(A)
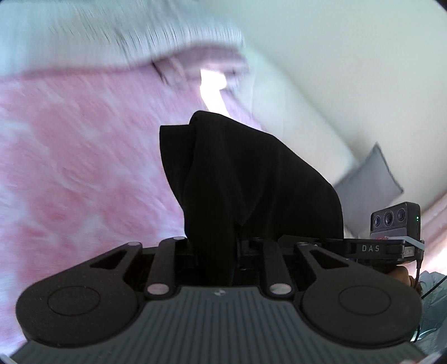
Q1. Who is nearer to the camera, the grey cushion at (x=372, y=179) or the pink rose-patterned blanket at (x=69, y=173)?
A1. The pink rose-patterned blanket, it seems.

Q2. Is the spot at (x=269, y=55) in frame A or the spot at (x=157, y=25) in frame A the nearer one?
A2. The spot at (x=157, y=25) in frame A, by the look of it.

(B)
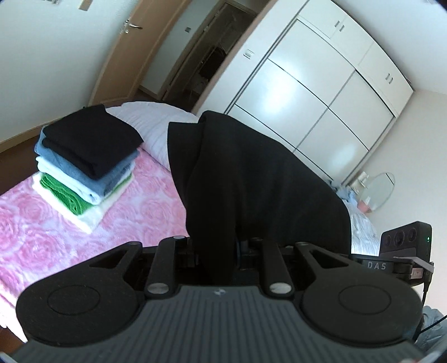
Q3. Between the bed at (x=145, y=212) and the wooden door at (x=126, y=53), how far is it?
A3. Somewhere around 1871mm.

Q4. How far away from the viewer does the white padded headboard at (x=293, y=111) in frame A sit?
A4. Roughly 896mm.

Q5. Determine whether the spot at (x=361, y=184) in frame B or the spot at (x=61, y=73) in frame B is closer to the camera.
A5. The spot at (x=61, y=73) in frame B is closest.

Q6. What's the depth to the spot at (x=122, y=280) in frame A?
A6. The camera is 62mm from the spot at (x=122, y=280) in frame A.

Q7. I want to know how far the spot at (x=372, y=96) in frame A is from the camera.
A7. I'd estimate 775mm.

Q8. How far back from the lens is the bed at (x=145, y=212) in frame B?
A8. 624mm, roughly.

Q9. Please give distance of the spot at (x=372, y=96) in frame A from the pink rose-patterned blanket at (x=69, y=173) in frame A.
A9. That's roughly 1200mm.

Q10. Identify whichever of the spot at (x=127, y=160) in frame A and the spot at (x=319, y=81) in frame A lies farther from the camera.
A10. The spot at (x=319, y=81) in frame A is deeper.

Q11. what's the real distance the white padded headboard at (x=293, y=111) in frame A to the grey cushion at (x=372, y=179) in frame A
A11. They're about 499mm apart.

